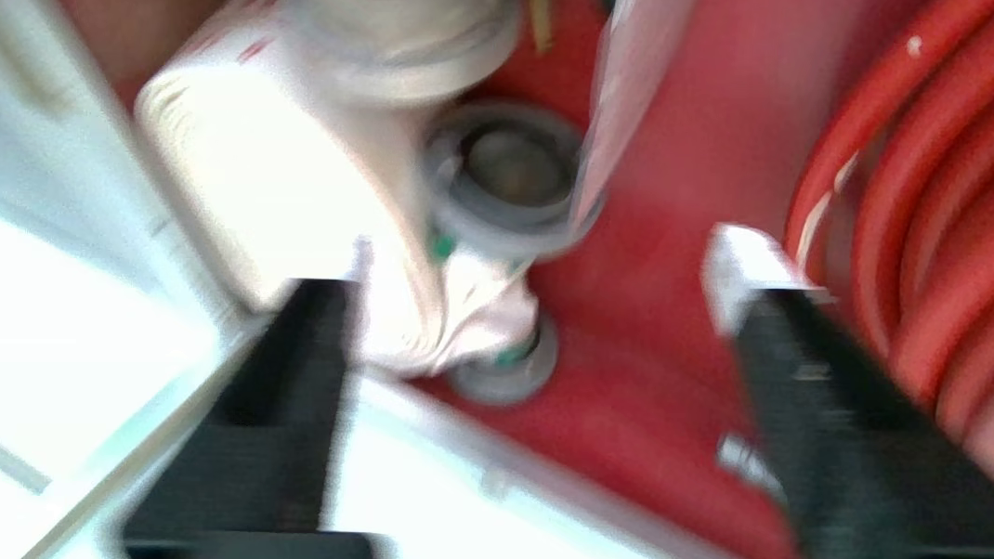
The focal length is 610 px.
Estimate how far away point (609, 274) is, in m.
0.482
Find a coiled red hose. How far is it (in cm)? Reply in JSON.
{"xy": [969, 243], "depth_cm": 20.5}
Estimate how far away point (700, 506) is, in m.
0.484
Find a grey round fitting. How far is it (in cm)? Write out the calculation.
Position in the image: (498, 384)
Edge pixels: (466, 398), (558, 341)
Size in pixels = √((558 - 466)² + (398 - 341)²) = 108 px
True size ≈ 9.7 cm
Distance from the camera = focal length · true size / size in pixels = 610 · 9.7 / 108 = 54.8 cm
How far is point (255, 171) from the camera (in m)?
0.346
